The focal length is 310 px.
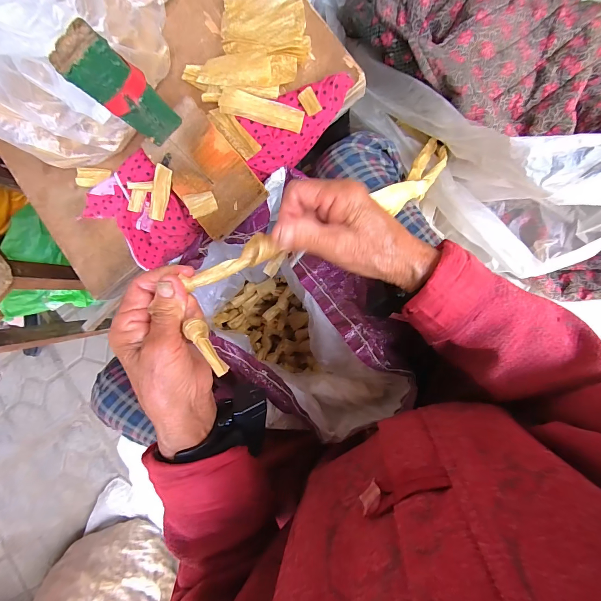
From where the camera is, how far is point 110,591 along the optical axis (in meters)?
0.775

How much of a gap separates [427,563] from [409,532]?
0.066ft

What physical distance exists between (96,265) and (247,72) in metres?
0.277

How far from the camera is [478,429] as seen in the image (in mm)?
218

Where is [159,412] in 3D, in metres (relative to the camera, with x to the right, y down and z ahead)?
(-0.102, 0.081, 0.228)

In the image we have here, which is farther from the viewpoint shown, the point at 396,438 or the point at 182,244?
the point at 182,244

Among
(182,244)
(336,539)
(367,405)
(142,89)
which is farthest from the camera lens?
(182,244)

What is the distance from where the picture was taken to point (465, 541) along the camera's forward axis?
0.149 meters

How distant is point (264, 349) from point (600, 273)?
0.649m

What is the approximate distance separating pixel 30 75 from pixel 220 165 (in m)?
0.184

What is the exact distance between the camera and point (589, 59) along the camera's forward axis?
52.8 centimetres

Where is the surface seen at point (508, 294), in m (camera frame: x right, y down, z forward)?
(0.160, -0.004, 0.242)

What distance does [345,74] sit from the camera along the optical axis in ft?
1.027

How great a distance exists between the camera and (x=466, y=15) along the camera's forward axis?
0.544 meters

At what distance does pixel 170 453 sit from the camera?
0.245 meters

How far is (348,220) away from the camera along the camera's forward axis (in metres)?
0.227

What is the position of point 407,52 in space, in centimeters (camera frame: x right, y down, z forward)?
(16.1, -37.4, 47.3)

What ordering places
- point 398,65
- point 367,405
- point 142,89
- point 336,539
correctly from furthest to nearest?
point 398,65 → point 367,405 → point 142,89 → point 336,539

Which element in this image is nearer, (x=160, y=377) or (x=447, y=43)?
(x=160, y=377)

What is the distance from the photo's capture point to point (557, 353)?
238mm

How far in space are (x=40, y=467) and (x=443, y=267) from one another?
1.249 m

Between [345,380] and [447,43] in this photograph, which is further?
[447,43]

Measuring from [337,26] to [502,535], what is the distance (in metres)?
0.783
